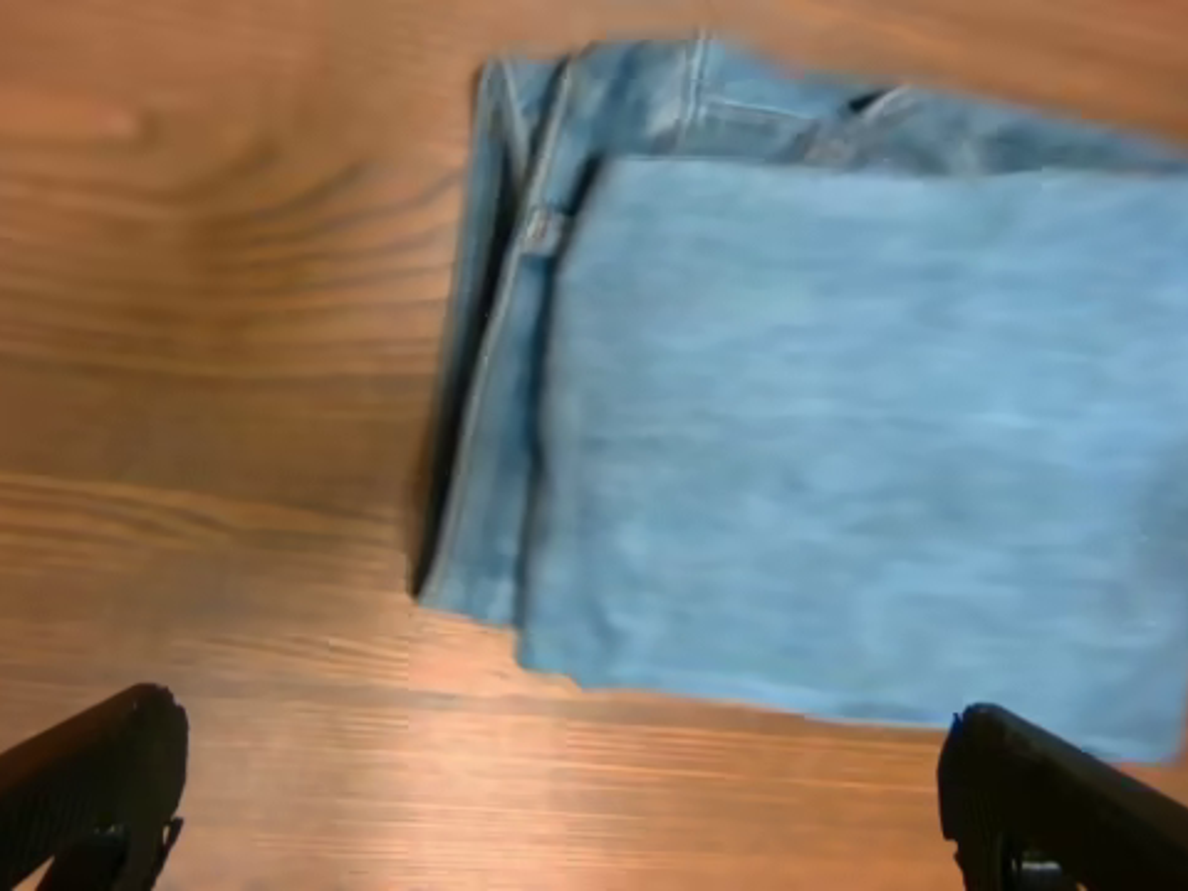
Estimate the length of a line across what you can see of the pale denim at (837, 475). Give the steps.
Real size ≈ 22.6 cm
Edges: (787, 709), (920, 89)
Apparent size = sqrt((920 - 787)^2 + (709 - 89)^2) = 634 px
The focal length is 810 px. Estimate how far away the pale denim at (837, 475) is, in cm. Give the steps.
Depth = focal length * real size / apparent size = 810 * 22.6 / 634 = 28.9 cm
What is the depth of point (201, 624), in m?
0.290
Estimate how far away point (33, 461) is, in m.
0.268
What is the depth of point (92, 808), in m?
0.078
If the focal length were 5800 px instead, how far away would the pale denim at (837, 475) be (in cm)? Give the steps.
Depth = focal length * real size / apparent size = 5800 * 22.6 / 634 = 206.8 cm
